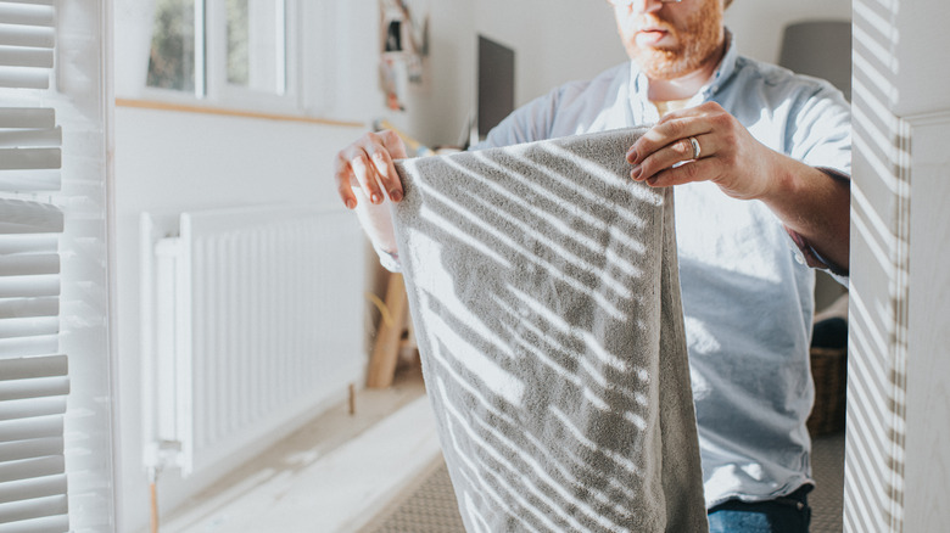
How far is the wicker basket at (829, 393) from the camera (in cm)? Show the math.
Edge pixels: (829, 348), (825, 437)
Real size ≈ 30.4 cm
Size in the image = √((829 - 825)² + (437 - 348)²) = 89 px
Focal length ≈ 770 px
Distance from the camera = focal length × real size / size in the image = 770 × 30.4 / 89 = 263.0 cm
